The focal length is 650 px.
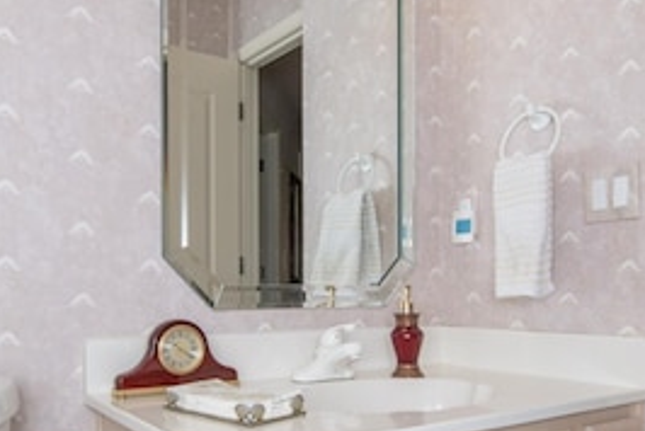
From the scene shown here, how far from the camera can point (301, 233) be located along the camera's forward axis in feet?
5.11

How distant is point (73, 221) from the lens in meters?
1.23

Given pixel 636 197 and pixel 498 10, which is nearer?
pixel 636 197

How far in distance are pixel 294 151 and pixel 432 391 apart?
2.12 feet

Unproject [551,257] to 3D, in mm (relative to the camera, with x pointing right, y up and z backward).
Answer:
(526, -105, -1516)

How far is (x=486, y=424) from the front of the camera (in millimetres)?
1037

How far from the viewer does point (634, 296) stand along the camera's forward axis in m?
1.39

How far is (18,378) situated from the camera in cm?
113

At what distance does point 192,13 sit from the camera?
4.66 ft

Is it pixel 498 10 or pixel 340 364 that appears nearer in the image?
pixel 340 364

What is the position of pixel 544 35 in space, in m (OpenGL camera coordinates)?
(0.52, 0.42, -1.62)

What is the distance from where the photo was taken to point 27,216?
3.87 feet

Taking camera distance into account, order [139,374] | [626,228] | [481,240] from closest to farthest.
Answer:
1. [139,374]
2. [626,228]
3. [481,240]

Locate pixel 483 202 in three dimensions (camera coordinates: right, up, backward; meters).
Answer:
(0.41, 0.03, -1.71)

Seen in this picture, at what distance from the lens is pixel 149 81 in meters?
1.35

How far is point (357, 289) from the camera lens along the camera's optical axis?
5.38 feet

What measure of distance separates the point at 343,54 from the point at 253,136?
1.19 ft

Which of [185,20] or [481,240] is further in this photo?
[481,240]

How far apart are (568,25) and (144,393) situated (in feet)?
4.08

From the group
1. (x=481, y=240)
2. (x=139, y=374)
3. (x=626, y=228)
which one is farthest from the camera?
(x=481, y=240)

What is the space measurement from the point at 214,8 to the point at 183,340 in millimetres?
719

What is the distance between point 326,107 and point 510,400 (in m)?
0.82

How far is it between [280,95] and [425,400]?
2.58ft
